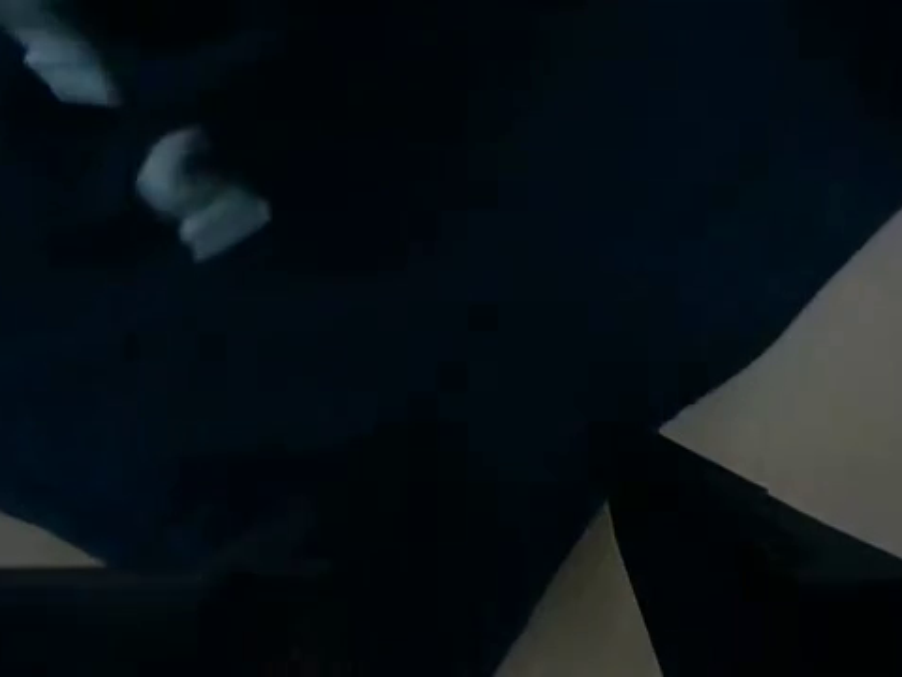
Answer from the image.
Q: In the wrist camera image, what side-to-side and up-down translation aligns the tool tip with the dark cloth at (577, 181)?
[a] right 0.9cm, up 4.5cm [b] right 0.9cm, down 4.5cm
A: a
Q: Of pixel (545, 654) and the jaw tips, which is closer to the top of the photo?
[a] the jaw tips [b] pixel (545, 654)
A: a
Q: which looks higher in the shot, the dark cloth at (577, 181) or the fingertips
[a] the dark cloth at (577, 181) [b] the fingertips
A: a
